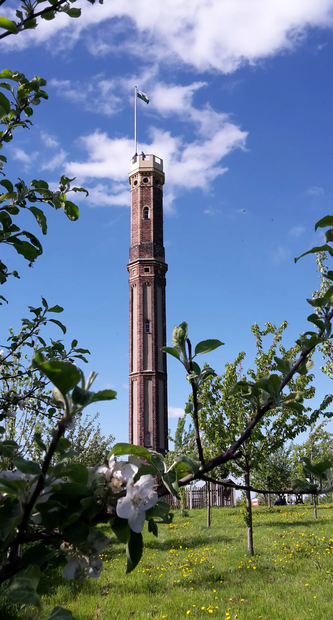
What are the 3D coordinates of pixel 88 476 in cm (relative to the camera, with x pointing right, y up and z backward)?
(-14, -29, -80)

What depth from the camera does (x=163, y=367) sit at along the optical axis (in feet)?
84.7

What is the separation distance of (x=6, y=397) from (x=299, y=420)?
27.9 ft

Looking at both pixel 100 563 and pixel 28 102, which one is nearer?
pixel 100 563

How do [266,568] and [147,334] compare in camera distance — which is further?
[147,334]

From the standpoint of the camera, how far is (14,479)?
723 mm

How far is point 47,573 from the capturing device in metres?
8.05

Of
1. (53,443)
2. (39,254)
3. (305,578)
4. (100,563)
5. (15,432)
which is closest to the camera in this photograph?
(53,443)

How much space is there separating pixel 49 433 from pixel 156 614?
19.6 ft

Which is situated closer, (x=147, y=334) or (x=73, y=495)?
(x=73, y=495)

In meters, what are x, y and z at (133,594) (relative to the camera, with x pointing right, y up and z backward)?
(-0.48, -4.13, -6.63)

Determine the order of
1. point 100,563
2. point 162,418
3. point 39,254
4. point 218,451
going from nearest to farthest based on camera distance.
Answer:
1. point 100,563
2. point 39,254
3. point 218,451
4. point 162,418

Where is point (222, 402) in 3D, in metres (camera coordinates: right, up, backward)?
(1.41, -2.33, -11.48)

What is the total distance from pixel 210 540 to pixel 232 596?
15.8ft

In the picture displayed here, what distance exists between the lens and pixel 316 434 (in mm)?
20407

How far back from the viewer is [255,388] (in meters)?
1.05

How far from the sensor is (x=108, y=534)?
11.4 meters

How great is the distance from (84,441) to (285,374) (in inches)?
788

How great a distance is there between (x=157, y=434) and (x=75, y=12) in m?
24.0

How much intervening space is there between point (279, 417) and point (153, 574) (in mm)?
4699

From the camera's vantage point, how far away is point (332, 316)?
1.16m

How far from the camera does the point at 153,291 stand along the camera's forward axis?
87.6 feet

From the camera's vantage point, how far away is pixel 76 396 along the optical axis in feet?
2.15
